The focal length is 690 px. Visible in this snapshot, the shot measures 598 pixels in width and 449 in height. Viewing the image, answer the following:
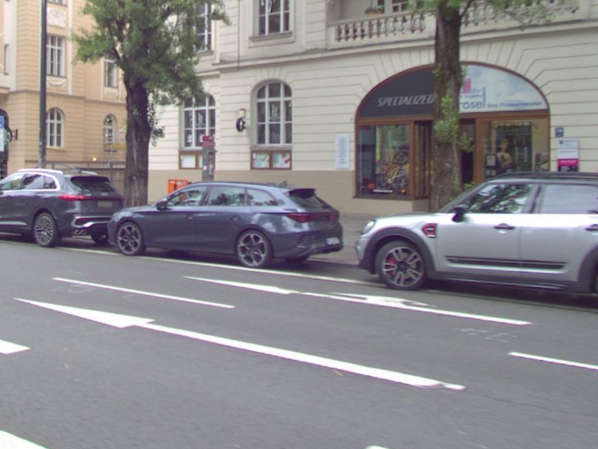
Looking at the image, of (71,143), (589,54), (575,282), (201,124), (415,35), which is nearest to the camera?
(575,282)

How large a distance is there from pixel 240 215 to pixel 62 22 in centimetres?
2862

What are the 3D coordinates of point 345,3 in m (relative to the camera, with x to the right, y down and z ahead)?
(1.63, -7.64, 24.71)

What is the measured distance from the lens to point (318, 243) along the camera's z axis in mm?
11859

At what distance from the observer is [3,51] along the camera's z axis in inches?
1337

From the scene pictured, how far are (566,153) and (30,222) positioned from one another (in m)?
14.5

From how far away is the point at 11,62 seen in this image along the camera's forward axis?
3403cm

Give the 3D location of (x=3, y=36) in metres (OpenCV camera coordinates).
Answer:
(-15.65, -9.69, 33.79)

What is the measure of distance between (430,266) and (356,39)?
1475cm

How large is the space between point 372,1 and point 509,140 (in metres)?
6.56

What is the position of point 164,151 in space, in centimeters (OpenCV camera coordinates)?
(-574, -299, 2914)

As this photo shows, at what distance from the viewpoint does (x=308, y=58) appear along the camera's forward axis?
24.0 metres

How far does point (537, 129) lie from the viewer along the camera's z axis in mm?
22147

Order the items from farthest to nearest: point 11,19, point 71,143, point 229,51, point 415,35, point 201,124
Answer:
point 71,143 → point 11,19 → point 201,124 → point 229,51 → point 415,35

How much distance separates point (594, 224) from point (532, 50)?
13120 millimetres

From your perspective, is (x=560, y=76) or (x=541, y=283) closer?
(x=541, y=283)

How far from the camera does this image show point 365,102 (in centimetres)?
2316

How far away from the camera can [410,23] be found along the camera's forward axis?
944 inches

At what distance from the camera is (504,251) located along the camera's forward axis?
9320 millimetres

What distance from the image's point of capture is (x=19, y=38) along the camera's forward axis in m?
33.6

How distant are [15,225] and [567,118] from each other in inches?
587

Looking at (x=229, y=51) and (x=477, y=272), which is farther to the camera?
(x=229, y=51)

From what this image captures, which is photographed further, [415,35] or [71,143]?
[71,143]
